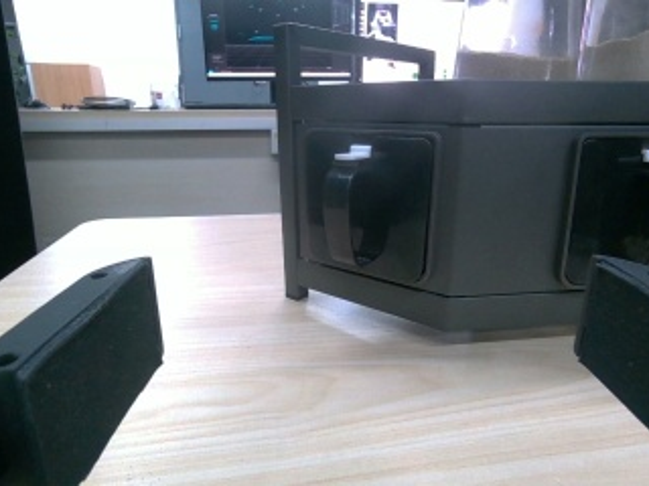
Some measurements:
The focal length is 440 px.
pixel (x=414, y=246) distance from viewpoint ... 0.241 m
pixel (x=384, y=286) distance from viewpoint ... 0.260 m
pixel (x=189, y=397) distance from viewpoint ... 0.202 m
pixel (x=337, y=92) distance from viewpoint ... 0.255 m
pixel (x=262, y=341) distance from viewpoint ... 0.256 m
